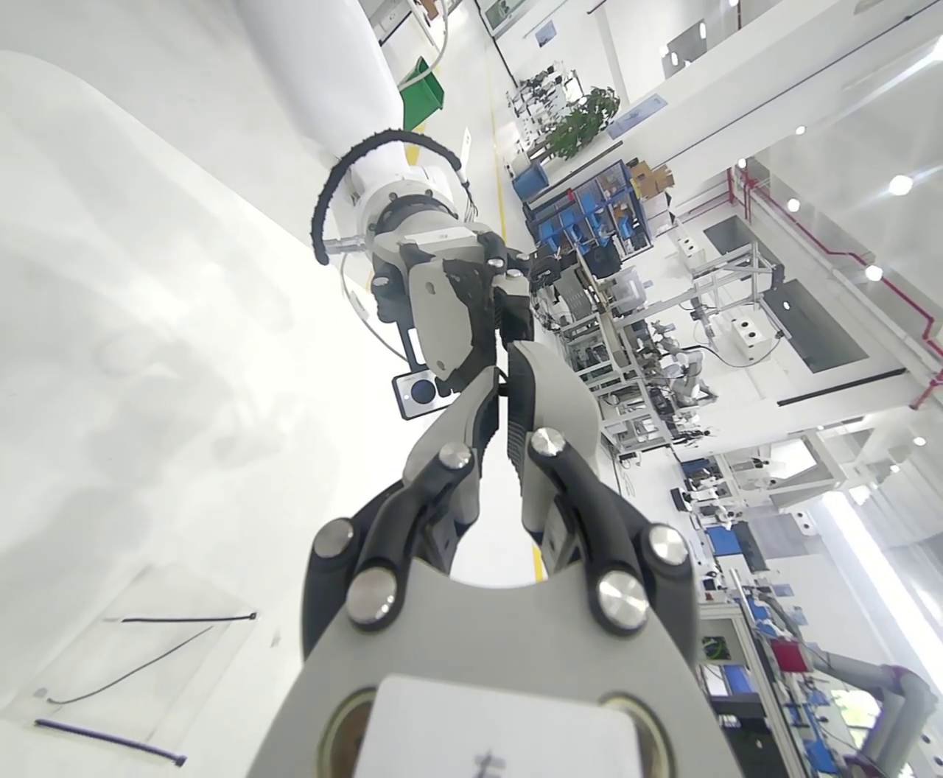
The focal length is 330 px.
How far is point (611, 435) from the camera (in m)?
4.219
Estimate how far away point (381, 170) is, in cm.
24.1
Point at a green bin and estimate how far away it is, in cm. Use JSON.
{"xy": [423, 98], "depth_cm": 219.5}
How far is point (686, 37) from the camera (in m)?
5.722
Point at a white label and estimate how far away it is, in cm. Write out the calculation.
Position in the image: (427, 728)
Edges: (368, 726), (633, 726)
Size in the image = 633 - 368 = 265 px
True size ≈ 3.7 cm
Distance from the camera = focal length × true size / size in the image = 330 × 3.7 / 265 = 4.6 cm
